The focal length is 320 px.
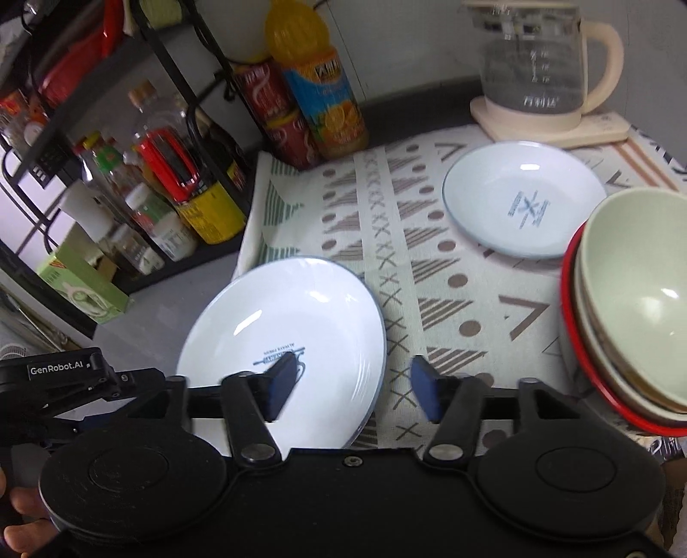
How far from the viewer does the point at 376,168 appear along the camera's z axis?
405mm

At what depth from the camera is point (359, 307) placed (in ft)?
0.829

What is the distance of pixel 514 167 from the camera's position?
307mm

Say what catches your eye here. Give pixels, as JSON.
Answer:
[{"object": "glass kettle", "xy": [537, 65]}]

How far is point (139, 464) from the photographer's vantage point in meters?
0.044

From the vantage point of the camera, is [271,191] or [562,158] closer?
[562,158]

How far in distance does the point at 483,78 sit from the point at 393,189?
198 millimetres

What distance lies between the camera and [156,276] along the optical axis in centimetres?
43.5

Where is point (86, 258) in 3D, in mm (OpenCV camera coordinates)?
(-454, -42, 405)

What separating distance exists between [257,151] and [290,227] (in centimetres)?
16.7

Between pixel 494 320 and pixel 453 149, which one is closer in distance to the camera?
pixel 494 320

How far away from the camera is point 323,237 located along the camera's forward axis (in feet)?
1.176

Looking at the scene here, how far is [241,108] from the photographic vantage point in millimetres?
419

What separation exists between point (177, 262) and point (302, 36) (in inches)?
13.82

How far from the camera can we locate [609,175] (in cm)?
27.0

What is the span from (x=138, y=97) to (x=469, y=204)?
38.7 cm

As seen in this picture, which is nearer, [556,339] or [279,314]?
[556,339]

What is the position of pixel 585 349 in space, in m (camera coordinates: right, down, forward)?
(0.122, 0.035, 0.132)
